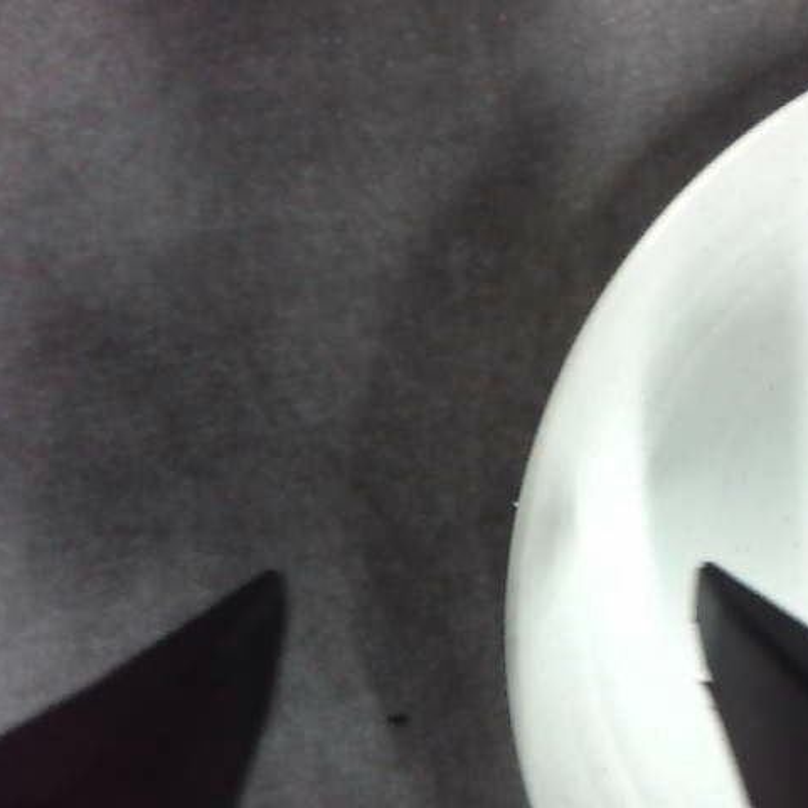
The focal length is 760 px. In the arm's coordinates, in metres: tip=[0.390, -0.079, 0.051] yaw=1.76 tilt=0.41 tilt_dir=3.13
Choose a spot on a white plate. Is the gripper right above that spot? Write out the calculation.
White plate: pixel (785, 404)
Spot straight below the gripper: (495, 582)
Offset right in the image ~ 0.060 m
Offset up in the image ~ 0.030 m
Image right, in the arm's axes = (cos(yaw), sin(yaw)) = (cos(1.76), sin(1.76)) = (-0.188, 0.982)
Image up, in the arm's axes = (-sin(yaw), cos(yaw)) = (-0.982, -0.188)
Move = offset right * image right + offset up * image up = 0.060 * (-0.188, 0.982) + 0.030 * (-0.982, -0.188) = (-0.041, 0.053) m
Target = tip + move = (0.390, -0.079) + (-0.041, 0.053) = (0.349, -0.026) m
Distance to move = sqrt((-0.041)**2 + 0.053**2) = 0.067 m
Lined up (within 0.02 m)? 0.067 >= 0.02, so no
